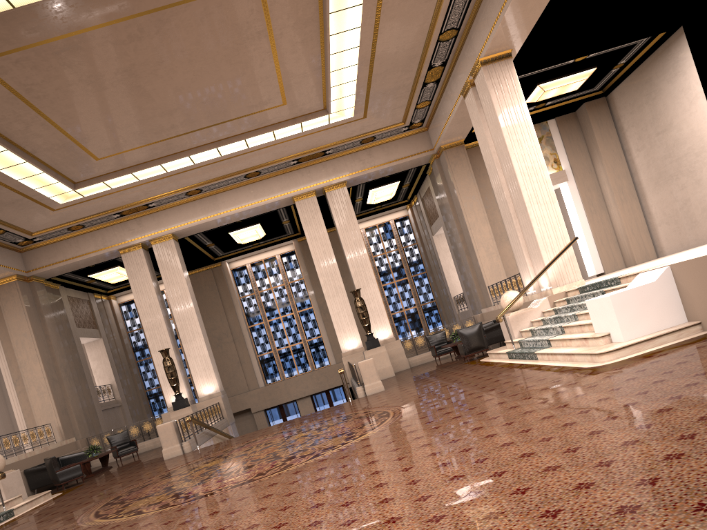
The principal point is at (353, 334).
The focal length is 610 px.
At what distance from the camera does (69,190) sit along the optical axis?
15.9 m

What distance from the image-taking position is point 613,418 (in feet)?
16.3

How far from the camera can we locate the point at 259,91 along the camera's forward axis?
45.9 ft

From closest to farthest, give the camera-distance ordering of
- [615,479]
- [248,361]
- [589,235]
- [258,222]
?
[615,479], [589,235], [258,222], [248,361]

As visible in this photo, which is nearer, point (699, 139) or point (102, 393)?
point (699, 139)

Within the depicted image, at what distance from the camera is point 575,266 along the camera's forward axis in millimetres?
13216

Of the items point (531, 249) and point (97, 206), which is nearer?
point (531, 249)

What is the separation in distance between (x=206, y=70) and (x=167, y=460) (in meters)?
8.38

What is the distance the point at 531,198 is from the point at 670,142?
260 inches

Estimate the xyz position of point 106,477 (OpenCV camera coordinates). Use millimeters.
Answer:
(-5717, 3316, 14089)

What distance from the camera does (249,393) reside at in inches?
1010

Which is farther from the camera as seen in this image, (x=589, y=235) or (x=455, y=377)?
(x=589, y=235)

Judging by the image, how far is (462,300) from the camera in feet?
76.3

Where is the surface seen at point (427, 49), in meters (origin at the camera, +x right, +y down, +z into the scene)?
(1.70, -6.61, 14.08)

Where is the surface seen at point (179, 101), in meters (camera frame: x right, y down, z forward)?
(-3.80, -5.10, 13.30)

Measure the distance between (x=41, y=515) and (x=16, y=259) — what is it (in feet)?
35.7

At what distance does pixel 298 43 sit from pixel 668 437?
11182 mm

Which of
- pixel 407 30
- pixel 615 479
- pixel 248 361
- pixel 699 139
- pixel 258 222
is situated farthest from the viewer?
pixel 248 361

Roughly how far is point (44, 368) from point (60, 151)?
7.48 m

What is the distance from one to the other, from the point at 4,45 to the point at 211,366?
11181 millimetres

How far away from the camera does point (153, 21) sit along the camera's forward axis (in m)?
10.3

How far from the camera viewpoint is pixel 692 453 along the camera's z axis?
3574 millimetres

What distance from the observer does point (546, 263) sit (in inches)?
520
